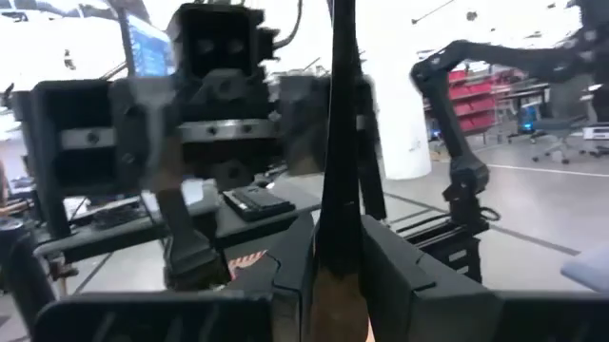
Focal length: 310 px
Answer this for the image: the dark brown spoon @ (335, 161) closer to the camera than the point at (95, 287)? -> Yes
